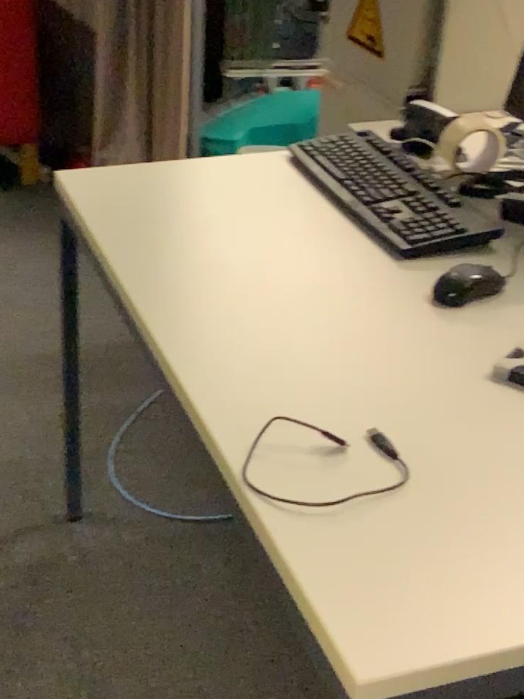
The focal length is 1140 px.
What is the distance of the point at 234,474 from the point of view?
121 cm

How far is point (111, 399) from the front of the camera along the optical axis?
262 centimetres

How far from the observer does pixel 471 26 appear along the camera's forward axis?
226cm

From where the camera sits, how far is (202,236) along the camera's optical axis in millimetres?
1704

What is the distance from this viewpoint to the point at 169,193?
184 cm

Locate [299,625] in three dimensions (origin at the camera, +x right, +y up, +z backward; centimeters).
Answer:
(6, -45, -187)

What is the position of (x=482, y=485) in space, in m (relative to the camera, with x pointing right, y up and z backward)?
(0.23, -0.14, -1.21)

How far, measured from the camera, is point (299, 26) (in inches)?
162

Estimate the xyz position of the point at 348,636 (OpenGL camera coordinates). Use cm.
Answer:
(7, -25, -101)

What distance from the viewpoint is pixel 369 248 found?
170cm

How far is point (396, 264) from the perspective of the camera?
166cm

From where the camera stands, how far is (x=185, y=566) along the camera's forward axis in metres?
2.18

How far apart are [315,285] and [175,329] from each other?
231mm
